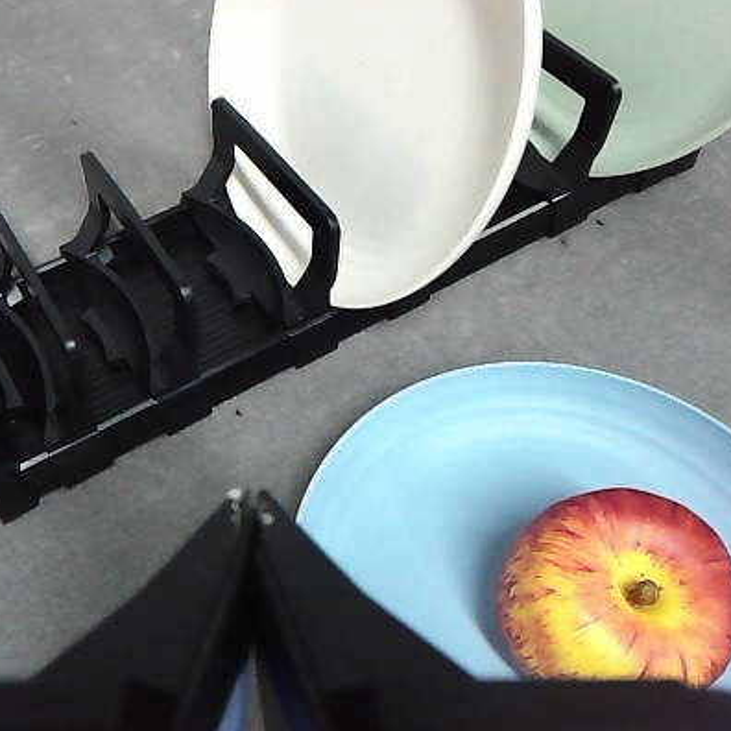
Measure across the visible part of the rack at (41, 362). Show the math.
Physical size ~ 13.1 cm
Opposite edges: (219, 100), (343, 339)
Size in the image = sqrt((343 - 219)**2 + (339 - 100)**2) = 269 px
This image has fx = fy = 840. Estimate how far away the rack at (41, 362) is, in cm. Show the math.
Distance from the camera = focal length * physical size / size in the image = 840 * 13.1 / 269 = 40.9 cm
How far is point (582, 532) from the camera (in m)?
0.286
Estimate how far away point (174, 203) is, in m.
0.478
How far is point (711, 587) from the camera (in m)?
0.271
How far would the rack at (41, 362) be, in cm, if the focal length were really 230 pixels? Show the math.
Distance from the camera = focal length * physical size / size in the image = 230 * 13.1 / 269 = 11.2 cm
